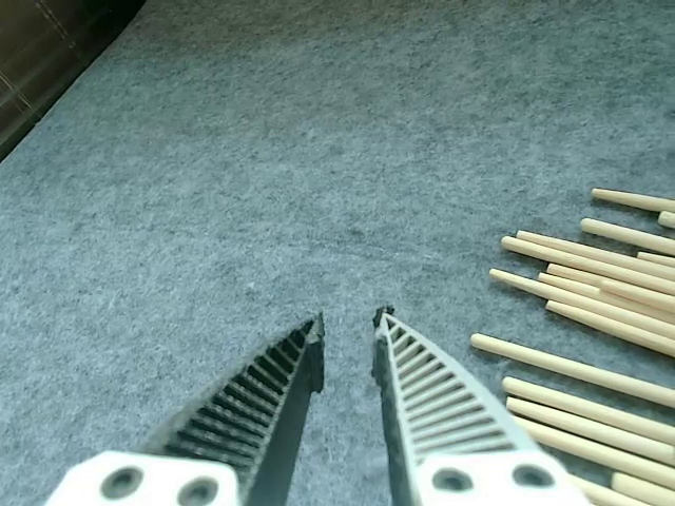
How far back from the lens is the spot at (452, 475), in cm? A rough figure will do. Approximately 7 cm
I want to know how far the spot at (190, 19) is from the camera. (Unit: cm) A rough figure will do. Approximately 46 cm
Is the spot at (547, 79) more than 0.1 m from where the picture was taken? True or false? True
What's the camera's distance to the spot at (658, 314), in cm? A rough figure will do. Approximately 17 cm
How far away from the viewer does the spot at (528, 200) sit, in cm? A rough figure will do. Approximately 22 cm
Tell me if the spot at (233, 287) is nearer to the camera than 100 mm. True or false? False
